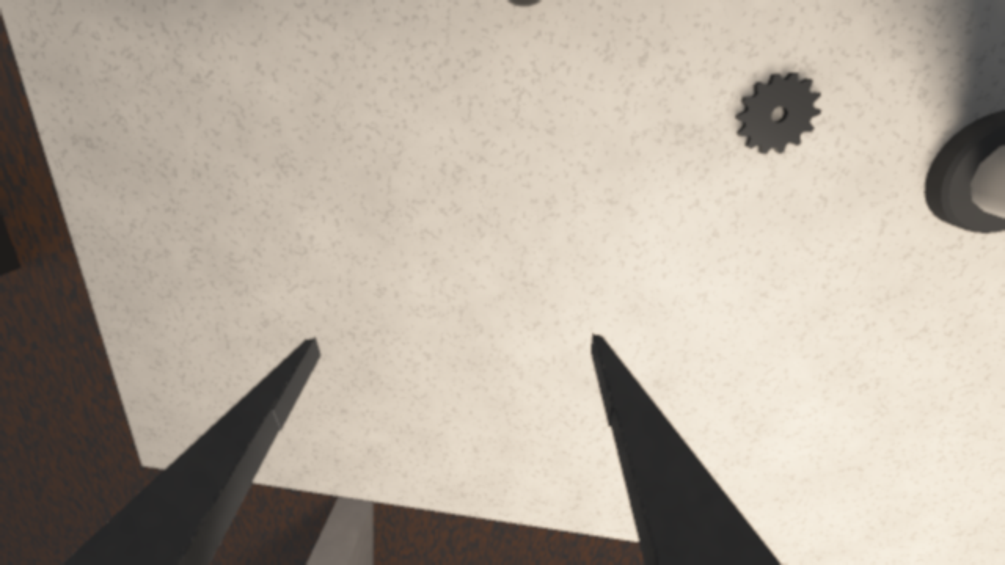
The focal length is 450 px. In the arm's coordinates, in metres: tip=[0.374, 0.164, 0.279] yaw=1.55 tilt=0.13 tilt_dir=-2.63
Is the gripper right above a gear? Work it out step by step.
Gear: at (792, 118)
Where the gripper would land: (503, 190)
Gap right in the picture ≈ 0.217 m
Gap up in the picture ≈ 0.055 m
Picture right, in the arm's axes = (cos(yaw), sin(yaw)) = (cos(1.55), sin(1.55)) = (0.021, 1.000)
Picture up, in the arm's axes = (-sin(yaw), cos(yaw)) = (-1.000, 0.021)
Move = gap right × picture right + gap up × picture up = 0.217 × (0.021, 1.000) + 0.055 × (-1.000, 0.021) = (-0.050, 0.218) m
Goal = tip + move = (0.374, 0.164) + (-0.050, 0.218) = (0.324, 0.382) m
Distance to move = √((-0.050)² + 0.218²) = 0.224 m
Lined up (within 0.02 m)? 0.224 ≥ 0.02, so no
